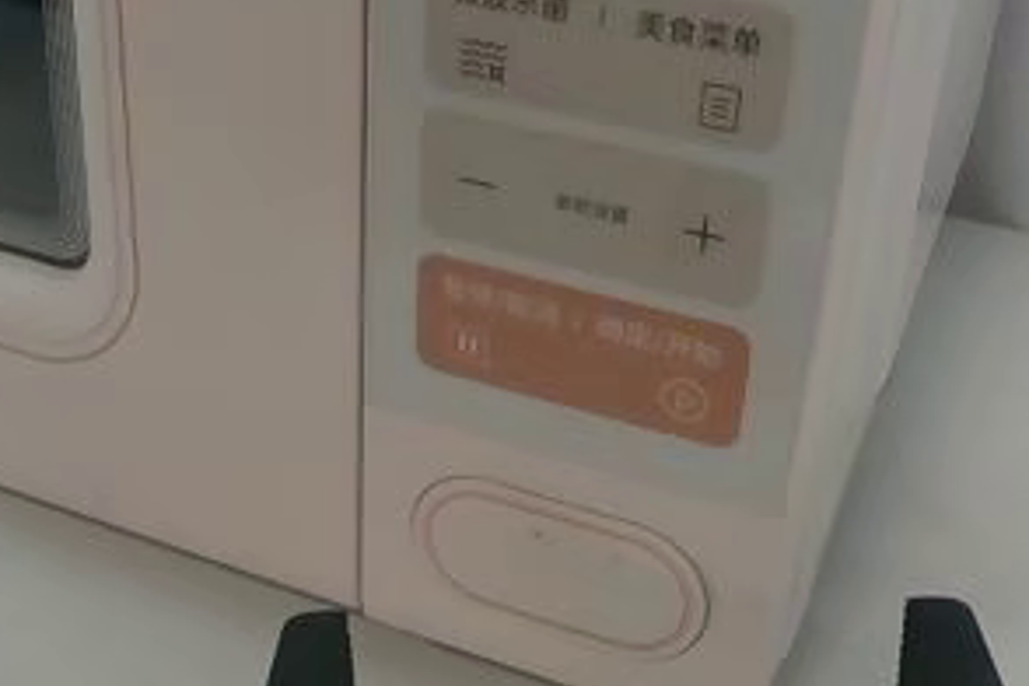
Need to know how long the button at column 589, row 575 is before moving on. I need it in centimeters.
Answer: 5.7 cm
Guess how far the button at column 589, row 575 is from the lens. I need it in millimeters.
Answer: 250 mm
